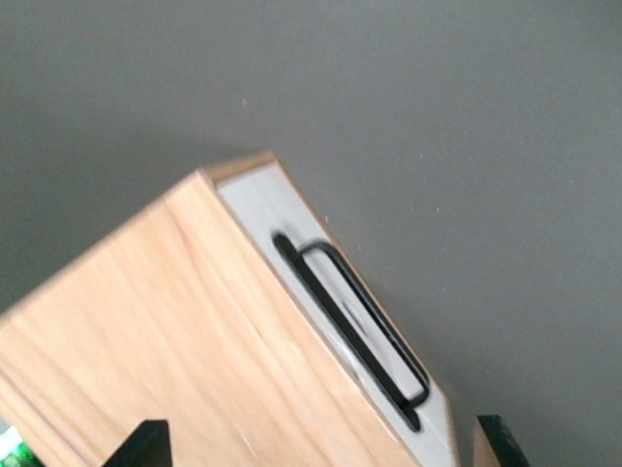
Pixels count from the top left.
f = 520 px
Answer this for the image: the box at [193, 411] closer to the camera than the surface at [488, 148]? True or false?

true

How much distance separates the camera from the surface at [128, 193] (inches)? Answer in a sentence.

From the viewpoint of this photo, the surface at [128, 193] is 23.6 in away.

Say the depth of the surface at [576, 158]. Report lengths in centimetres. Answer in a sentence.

The surface at [576, 158] appears at a camera distance of 51.2 cm.

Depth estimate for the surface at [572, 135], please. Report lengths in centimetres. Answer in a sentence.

In camera coordinates, the surface at [572, 135] has a depth of 50.9 cm.

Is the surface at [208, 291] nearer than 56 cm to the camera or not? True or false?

true

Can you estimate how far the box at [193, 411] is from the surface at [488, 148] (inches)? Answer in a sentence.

Between the surface at [488, 148] and the box at [193, 411], the distance is 14.7 in.

